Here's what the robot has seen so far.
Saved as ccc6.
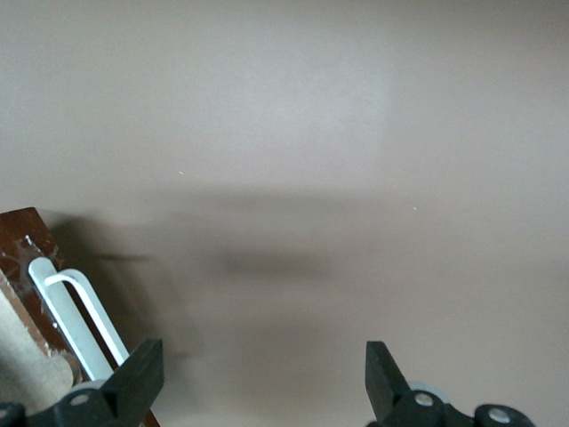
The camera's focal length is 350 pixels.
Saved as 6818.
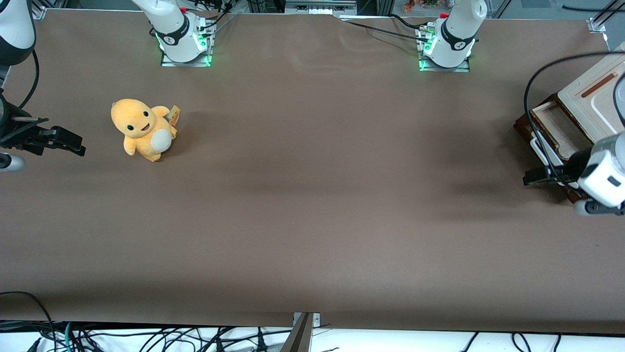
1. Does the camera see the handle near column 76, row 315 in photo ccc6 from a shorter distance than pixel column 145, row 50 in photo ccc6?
yes
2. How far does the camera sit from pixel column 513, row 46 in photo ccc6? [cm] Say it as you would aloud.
forty-five centimetres
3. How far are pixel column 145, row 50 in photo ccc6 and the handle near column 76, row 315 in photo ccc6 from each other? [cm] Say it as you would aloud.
thirty-four centimetres
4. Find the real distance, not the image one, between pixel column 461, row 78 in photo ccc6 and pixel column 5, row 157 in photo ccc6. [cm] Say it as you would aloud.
sixty-three centimetres
